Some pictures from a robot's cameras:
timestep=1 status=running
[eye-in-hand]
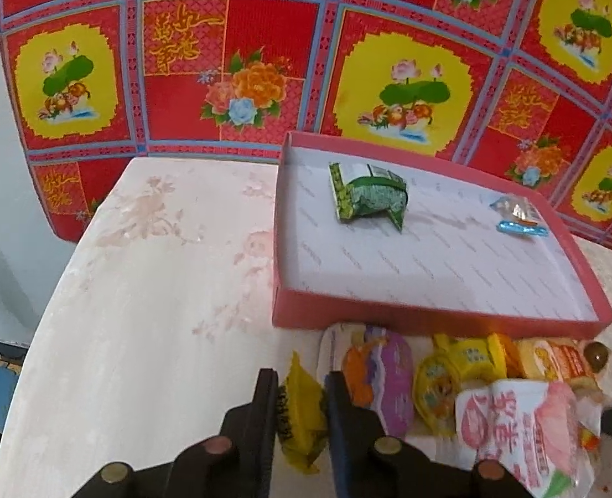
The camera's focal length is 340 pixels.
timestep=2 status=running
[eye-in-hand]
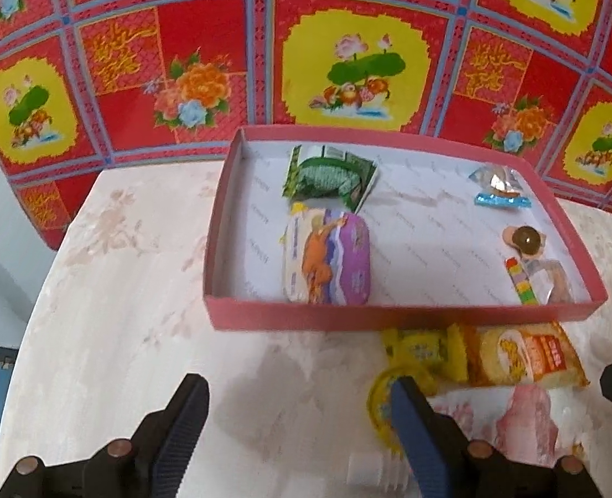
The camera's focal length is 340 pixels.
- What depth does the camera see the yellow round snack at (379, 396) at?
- about 5.6 in
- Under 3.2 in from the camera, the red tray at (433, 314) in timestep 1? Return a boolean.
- false
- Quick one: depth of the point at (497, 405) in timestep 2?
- about 4.7 in
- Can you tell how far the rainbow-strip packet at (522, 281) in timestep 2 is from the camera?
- about 8.3 in
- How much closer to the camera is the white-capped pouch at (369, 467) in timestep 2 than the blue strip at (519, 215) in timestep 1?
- 6.0 in
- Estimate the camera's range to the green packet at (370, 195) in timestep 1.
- about 9.1 in
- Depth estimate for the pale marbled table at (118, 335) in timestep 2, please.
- about 6.7 in
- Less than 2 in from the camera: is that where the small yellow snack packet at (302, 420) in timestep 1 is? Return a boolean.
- false
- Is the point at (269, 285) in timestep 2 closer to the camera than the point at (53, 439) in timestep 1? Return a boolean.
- false
